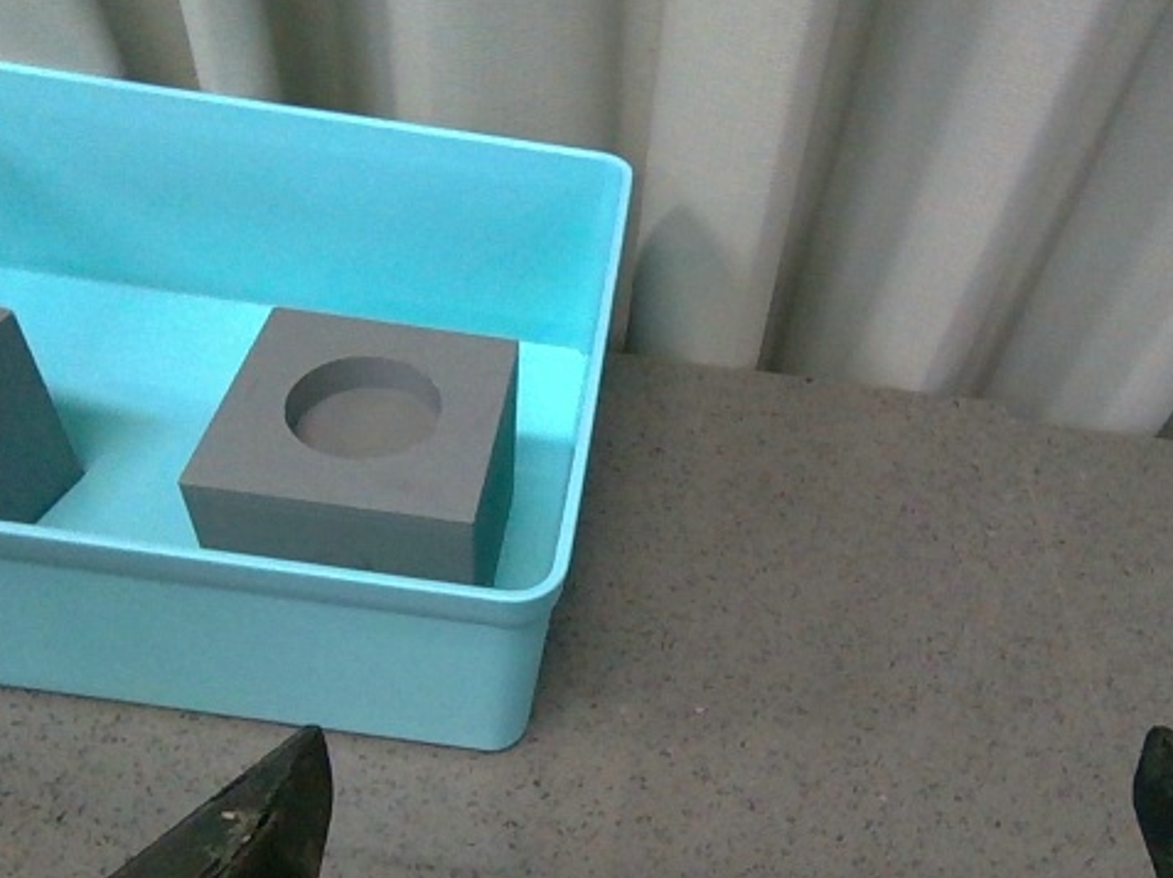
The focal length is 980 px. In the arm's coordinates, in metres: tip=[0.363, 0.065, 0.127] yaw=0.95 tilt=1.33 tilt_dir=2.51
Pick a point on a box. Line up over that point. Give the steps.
Box: at (217, 645)
Going straight down, the gripper lands: below the picture
Offset right in the picture: about -0.120 m
Offset up in the picture: about 0.125 m
Picture right, in the arm's axes = (cos(yaw), sin(yaw)) = (cos(0.95), sin(0.95)) = (0.582, 0.813)
Picture up, in the arm's axes = (-sin(yaw), cos(yaw)) = (-0.813, 0.582)
Move = offset right * picture right + offset up * picture up = -0.120 * (0.582, 0.813) + 0.125 * (-0.813, 0.582) = (-0.171, -0.025) m
New position = tip + move = (0.363, 0.065) + (-0.171, -0.025) = (0.192, 0.040) m
Distance to move = sqrt((-0.171)^2 + (-0.025)^2) = 0.173 m
Lined up before the move (within 0.02 m)? 0.173 >= 0.02, so no
